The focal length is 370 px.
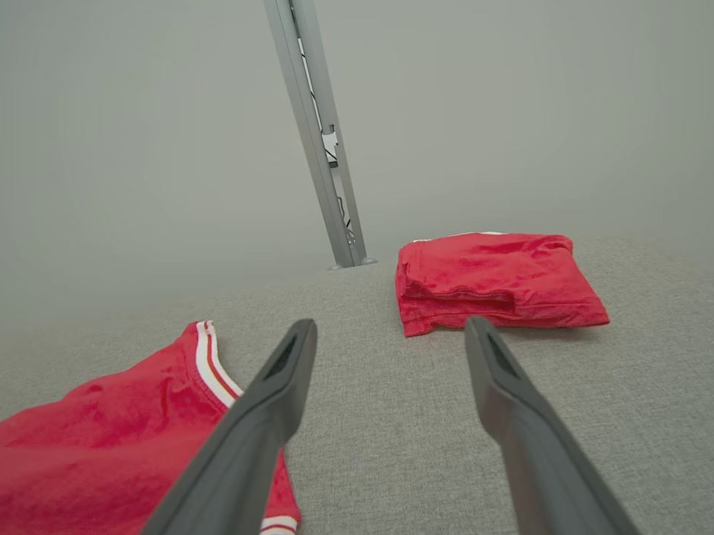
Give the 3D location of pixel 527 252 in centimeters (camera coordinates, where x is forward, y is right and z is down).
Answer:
(32.2, 15.3, -1.3)

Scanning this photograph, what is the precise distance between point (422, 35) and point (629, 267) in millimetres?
481

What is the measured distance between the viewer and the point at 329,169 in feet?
2.310

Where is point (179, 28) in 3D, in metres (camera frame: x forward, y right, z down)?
(0.608, -0.274, -0.369)

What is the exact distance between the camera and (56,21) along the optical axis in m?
0.605

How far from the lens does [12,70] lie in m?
0.636

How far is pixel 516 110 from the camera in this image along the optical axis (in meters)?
0.641

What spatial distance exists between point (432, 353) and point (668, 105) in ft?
2.286

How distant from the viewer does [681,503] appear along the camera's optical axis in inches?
5.88

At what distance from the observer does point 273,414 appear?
0.075 m

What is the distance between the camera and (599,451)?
0.590 ft

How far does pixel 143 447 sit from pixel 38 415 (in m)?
0.094

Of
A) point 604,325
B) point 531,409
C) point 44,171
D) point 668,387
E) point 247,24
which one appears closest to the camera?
point 531,409

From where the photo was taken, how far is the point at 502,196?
70.7cm

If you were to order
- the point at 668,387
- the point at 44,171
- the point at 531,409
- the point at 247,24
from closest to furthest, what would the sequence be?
the point at 531,409
the point at 668,387
the point at 247,24
the point at 44,171

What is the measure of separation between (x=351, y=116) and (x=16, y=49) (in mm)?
541

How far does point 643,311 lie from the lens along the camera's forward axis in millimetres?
277

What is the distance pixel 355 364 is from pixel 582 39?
65.4cm

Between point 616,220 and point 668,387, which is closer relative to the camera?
point 668,387

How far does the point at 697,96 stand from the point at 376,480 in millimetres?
832

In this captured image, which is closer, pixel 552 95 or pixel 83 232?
pixel 552 95

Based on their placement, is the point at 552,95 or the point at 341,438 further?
the point at 552,95

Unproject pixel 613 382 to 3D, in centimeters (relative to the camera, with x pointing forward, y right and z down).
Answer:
(21.9, 16.6, 7.4)
